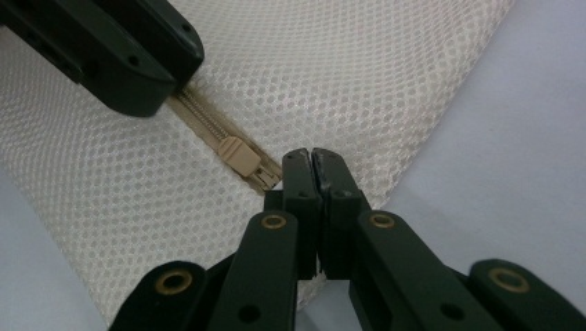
Depth of the tan zipper slider at (237, 155) from the viewer? The camera is 10.2 cm from the tan zipper slider at (237, 155).
How long is the tan zipper slider at (237, 155) at its longest point? Looks like 2.4 cm.
